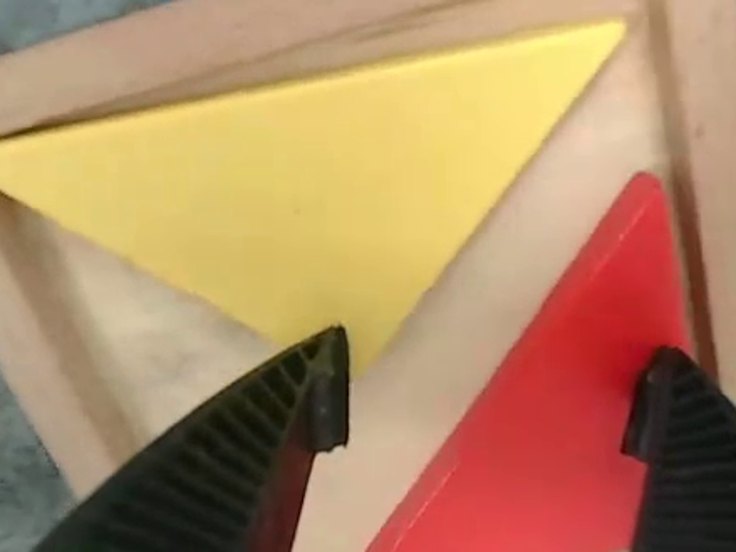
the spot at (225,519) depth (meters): 0.089
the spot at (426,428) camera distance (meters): 0.139
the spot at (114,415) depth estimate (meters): 0.140
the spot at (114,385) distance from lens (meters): 0.138
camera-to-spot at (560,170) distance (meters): 0.117
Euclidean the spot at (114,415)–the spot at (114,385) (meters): 0.006
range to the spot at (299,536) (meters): 0.152
